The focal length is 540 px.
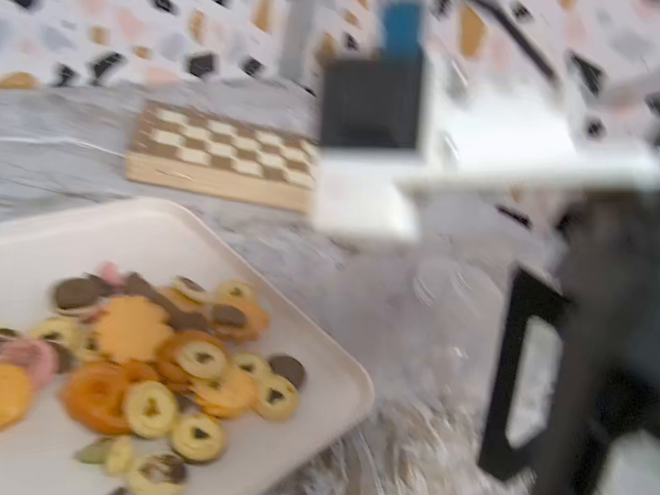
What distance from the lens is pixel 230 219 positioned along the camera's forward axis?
0.502 metres

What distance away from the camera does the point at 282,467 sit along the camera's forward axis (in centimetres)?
29.9

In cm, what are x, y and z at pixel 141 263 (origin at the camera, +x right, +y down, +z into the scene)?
(-14.1, 1.4, 41.0)

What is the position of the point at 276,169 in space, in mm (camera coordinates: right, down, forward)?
(-52, -67, 541)

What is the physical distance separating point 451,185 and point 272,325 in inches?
10.71

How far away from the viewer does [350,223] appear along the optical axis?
14.3 centimetres

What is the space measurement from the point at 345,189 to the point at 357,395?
24.4 centimetres

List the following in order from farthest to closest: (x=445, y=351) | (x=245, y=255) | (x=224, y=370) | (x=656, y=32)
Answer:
(x=656, y=32) > (x=245, y=255) > (x=445, y=351) > (x=224, y=370)

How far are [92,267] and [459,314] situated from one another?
30.2 cm

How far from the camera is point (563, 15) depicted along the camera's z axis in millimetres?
672

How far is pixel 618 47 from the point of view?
2.095ft

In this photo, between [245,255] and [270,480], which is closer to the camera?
[270,480]

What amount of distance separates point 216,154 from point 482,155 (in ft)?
1.385

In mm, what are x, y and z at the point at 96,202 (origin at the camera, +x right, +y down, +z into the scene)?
(-195, -32, 466)

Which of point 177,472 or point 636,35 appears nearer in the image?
point 177,472

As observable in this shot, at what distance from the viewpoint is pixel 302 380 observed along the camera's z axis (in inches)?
13.93

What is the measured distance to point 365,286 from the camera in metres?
0.473

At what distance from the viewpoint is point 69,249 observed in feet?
1.319

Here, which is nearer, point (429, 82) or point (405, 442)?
point (429, 82)

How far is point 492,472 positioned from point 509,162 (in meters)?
0.124

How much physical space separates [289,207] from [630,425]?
464mm

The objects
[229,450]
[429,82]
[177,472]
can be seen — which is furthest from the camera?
[229,450]

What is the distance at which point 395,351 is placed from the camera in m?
0.414
